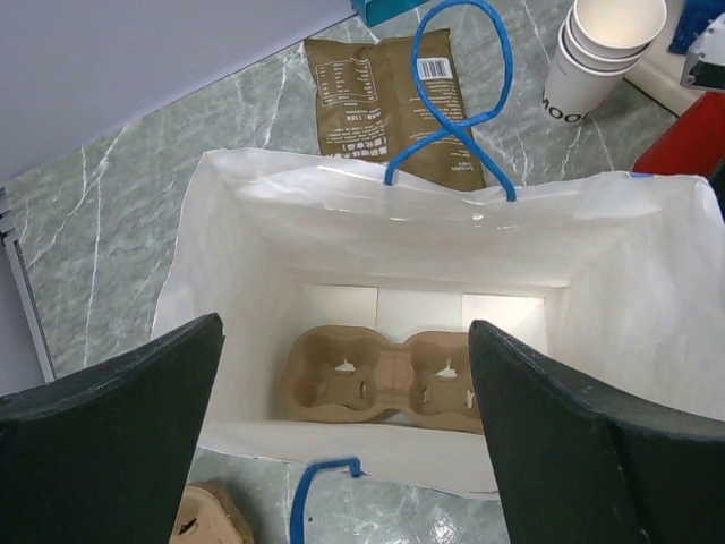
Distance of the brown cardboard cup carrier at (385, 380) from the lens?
~423 mm
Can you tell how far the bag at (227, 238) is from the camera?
~299 mm
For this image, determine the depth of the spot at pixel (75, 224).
~563 mm
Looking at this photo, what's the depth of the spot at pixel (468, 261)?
~389 mm
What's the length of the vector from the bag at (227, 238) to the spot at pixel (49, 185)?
~441 mm
